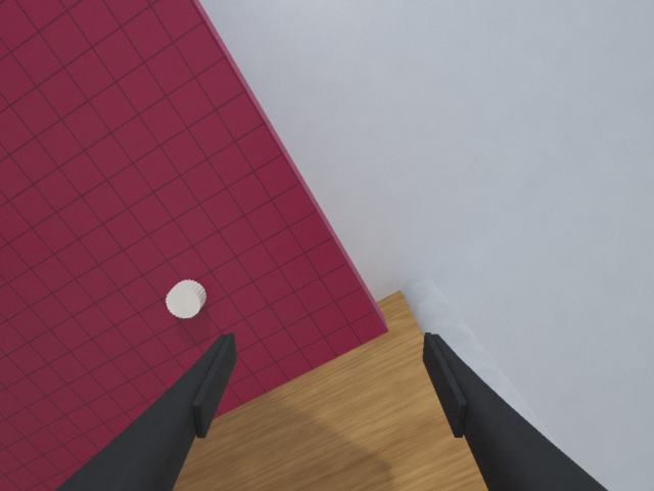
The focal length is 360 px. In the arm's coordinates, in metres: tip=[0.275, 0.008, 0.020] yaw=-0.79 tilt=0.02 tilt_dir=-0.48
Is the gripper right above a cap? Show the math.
Cap: at (186, 299)
Where the gripper would land: (326, 257)
Gap right in the image ≈ -0.092 m
Gap up in the image ≈ -0.024 m
Image right, in the arm's axes = (cos(yaw), sin(yaw)) = (cos(-0.79), sin(-0.79)) = (0.704, -0.710)
Image up, in the arm's axes = (-sin(yaw), cos(yaw)) = (0.710, 0.704)
Move = gap right · image right + gap up · image up = -0.092 · (0.704, -0.710) + (-0.024) · (0.710, 0.704) = (-0.082, 0.048) m
New position = tip + move = (0.275, 0.008) + (-0.082, 0.048) = (0.193, 0.056) m
Distance to move = √((-0.082)² + 0.048²) = 0.095 m
Lined up (within 0.02 m)? 0.095 ≥ 0.02, so no
